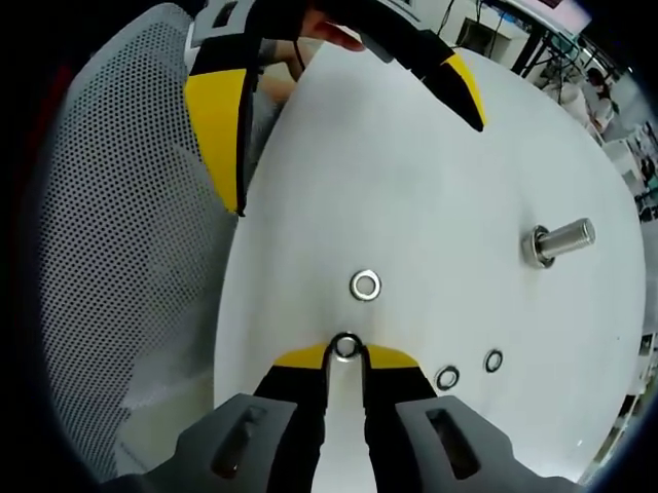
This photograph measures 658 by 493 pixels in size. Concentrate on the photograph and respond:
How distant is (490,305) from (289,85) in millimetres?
273

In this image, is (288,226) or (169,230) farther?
(288,226)

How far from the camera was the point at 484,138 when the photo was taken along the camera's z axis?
15.6 cm

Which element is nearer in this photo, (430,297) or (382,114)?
(430,297)

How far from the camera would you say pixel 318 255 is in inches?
5.40

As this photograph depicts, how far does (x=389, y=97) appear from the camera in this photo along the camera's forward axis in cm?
16.7

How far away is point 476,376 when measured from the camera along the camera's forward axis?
0.11 meters

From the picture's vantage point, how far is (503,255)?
0.433 feet

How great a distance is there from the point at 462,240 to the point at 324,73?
0.22 m

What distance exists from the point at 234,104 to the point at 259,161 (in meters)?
0.12

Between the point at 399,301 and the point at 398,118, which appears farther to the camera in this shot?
the point at 398,118

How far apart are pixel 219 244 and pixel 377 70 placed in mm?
240

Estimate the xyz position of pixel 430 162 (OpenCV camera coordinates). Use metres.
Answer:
(0.073, -0.069, 0.149)

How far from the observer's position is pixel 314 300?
0.431 ft

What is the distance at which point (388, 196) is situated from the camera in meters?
0.14

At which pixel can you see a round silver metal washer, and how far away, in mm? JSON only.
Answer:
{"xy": [346, 346], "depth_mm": 124}

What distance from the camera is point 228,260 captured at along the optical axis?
0.14 m

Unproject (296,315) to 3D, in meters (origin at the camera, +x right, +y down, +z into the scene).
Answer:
(-0.024, 0.040, 0.130)
